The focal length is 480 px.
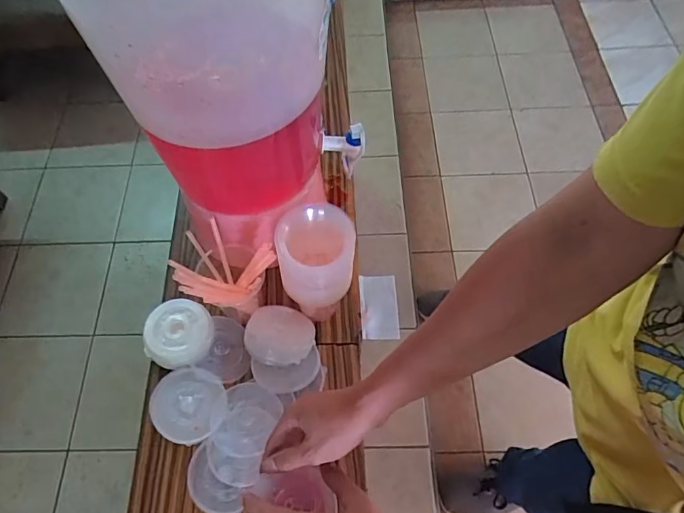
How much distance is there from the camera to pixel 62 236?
5.008 feet

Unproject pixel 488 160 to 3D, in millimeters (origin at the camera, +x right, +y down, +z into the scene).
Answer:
(504, -330, 1696)

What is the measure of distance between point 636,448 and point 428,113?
1.490m

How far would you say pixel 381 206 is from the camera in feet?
4.987

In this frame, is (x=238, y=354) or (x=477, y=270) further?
(x=238, y=354)

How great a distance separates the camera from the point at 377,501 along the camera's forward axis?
1.114 metres

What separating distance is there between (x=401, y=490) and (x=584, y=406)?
0.698 m

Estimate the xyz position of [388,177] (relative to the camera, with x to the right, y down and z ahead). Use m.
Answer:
(0.147, -0.252, 1.560)

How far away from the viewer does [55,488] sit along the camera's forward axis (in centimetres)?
112.9

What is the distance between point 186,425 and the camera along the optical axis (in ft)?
2.002

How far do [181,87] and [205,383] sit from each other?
38.5 cm

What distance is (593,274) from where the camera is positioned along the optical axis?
0.386 metres

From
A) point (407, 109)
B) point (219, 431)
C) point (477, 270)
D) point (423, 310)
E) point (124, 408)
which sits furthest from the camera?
point (407, 109)

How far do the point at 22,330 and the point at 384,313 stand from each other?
1037 millimetres

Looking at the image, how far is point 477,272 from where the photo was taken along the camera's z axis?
42.9 centimetres

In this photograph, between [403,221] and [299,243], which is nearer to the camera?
[299,243]

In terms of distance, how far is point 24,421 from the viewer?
1.206 metres

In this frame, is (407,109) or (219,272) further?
(407,109)

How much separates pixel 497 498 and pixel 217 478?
825mm

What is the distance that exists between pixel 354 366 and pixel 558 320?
330mm

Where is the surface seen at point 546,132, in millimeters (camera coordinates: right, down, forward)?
(734, -446, 1775)

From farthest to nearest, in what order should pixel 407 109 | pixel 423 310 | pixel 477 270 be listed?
pixel 407 109
pixel 423 310
pixel 477 270

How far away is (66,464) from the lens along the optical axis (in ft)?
3.765
